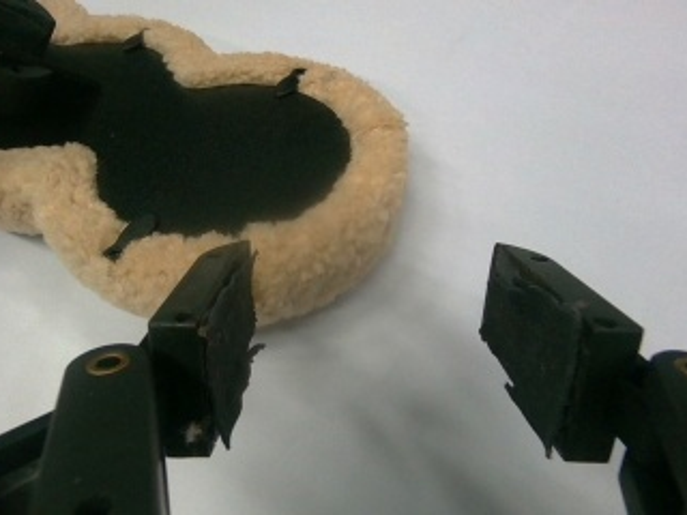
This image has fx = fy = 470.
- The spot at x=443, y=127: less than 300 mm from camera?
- yes
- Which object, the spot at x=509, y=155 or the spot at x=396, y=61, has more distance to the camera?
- The spot at x=396, y=61 sits farther back.
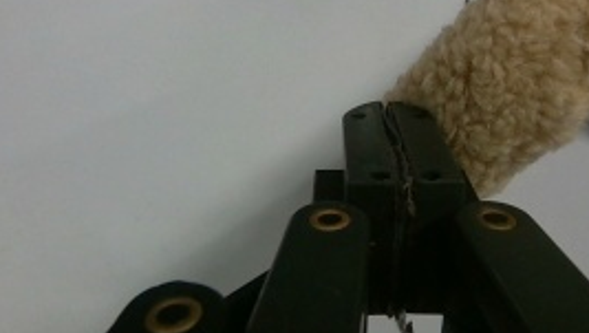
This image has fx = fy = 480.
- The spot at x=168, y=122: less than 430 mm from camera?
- yes
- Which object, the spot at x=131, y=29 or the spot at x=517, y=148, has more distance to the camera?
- The spot at x=131, y=29 sits farther back.
